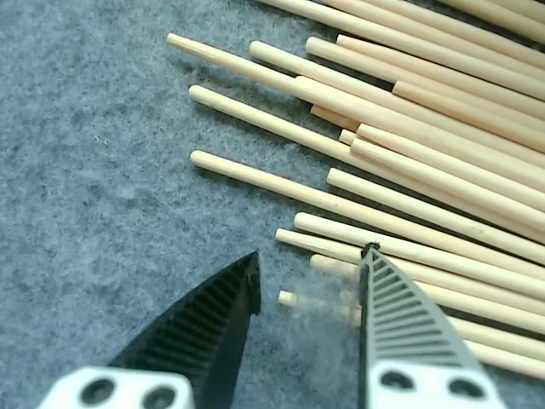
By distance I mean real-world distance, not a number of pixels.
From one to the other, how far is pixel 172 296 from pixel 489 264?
110 millimetres

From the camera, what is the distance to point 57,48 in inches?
6.06

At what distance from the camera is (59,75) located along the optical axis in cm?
15.3

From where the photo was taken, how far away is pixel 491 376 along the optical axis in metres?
0.128

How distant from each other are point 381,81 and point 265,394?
4.67 inches

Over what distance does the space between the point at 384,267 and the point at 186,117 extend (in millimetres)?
89

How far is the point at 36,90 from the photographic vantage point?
15.3 centimetres

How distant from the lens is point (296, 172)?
0.140 m

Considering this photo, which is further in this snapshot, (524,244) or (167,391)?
(524,244)

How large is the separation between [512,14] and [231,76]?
102 millimetres

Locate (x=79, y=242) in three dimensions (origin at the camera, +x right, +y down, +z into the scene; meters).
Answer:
(-0.072, 0.014, 0.144)

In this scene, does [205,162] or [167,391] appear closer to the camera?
[167,391]

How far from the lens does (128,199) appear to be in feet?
0.472

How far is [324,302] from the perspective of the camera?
5.18 inches

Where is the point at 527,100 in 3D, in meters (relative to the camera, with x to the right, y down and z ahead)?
(0.088, -0.035, 0.133)

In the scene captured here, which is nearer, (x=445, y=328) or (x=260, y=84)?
(x=445, y=328)

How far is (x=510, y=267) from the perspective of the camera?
129 millimetres

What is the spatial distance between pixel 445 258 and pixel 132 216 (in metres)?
0.112

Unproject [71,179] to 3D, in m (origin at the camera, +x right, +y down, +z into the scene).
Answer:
(-0.076, -0.009, 0.148)

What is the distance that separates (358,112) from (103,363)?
127mm

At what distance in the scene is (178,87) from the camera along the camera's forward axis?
5.78 inches
